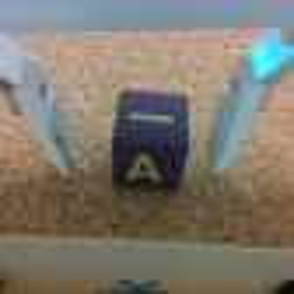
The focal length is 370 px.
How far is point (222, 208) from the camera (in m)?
0.189
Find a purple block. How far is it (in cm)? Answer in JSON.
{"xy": [152, 148], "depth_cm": 16.7}
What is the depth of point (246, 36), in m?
0.281
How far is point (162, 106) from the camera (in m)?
0.171
